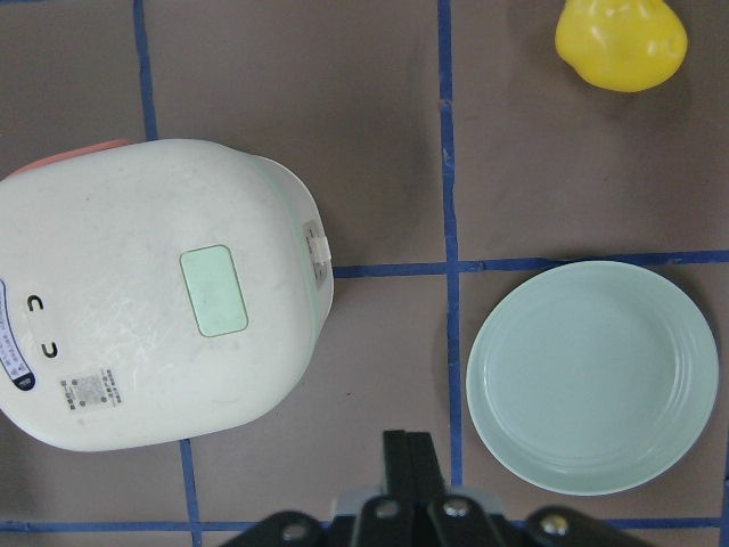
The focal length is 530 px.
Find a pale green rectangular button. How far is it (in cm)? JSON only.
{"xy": [209, 270], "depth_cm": 26.3}
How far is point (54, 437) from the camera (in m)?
0.285
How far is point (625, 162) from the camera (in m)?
0.418
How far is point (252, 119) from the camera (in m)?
0.431
